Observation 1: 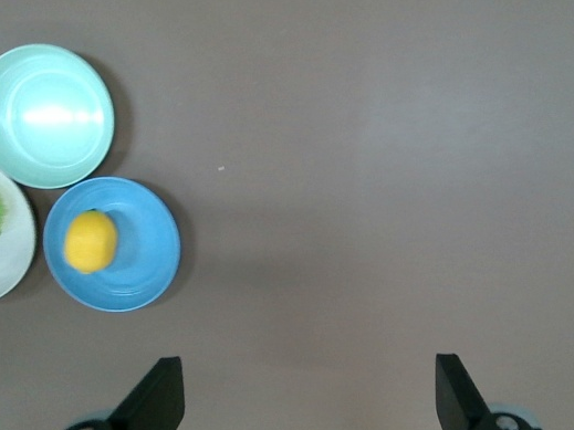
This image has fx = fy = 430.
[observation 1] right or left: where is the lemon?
left
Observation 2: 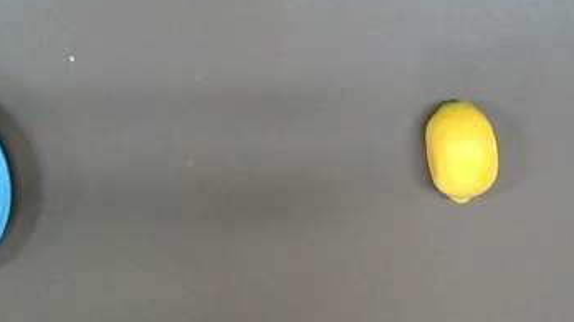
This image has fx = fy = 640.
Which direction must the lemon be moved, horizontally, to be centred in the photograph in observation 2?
left
